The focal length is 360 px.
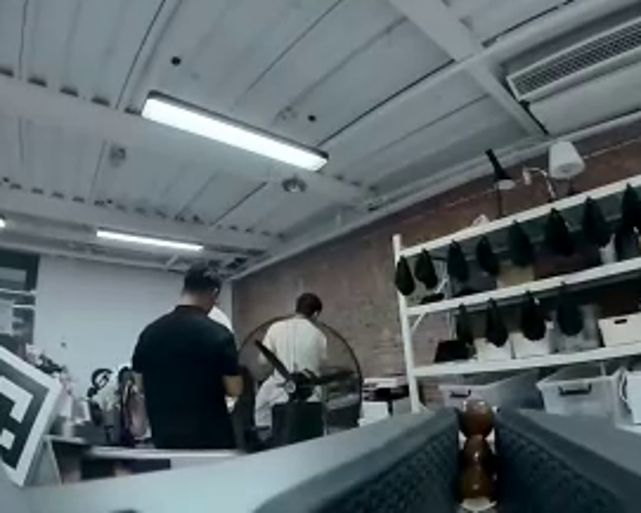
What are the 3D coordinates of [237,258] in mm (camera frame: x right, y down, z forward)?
(-1466, 43, 6798)

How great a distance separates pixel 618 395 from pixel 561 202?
4.076 ft

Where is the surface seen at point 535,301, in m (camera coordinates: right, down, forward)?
(1.276, 0.292, 1.909)

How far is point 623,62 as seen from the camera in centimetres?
161.7

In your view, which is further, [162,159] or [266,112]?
[162,159]

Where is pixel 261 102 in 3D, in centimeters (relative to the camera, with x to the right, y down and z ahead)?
(-54.2, -124.9, 302.8)

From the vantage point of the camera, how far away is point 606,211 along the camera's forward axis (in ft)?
5.743

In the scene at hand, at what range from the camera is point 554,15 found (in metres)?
1.573

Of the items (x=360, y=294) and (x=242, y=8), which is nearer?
(x=242, y=8)

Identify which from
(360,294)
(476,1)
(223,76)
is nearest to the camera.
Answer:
(476,1)

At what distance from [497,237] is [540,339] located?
801 millimetres

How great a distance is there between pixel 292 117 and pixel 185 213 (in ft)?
9.430

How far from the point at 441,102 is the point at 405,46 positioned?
75.0 cm

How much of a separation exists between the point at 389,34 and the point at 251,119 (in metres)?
1.493

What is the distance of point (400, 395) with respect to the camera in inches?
138.96

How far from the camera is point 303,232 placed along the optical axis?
5838mm

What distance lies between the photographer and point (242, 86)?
282.8 centimetres

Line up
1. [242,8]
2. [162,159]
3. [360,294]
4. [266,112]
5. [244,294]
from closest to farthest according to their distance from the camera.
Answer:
[242,8], [266,112], [162,159], [360,294], [244,294]

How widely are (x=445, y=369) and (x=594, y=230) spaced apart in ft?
4.998

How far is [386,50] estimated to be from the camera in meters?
2.342

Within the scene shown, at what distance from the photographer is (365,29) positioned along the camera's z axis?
7.155ft

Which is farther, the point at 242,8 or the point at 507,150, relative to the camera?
the point at 507,150

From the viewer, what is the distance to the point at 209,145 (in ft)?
11.912
